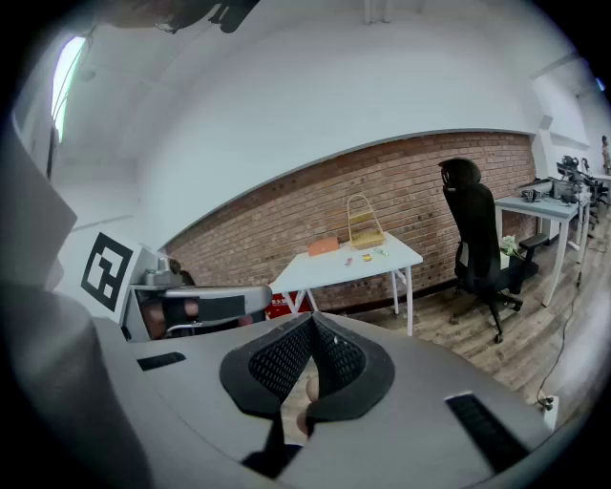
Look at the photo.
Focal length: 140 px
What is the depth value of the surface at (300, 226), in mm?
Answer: 1247 mm
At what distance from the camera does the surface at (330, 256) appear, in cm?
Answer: 98 cm
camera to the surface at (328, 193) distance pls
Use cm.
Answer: 112 cm
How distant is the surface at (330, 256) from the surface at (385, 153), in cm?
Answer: 90 cm
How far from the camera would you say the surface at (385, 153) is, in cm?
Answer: 94 cm
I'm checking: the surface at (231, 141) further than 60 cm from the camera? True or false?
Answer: true
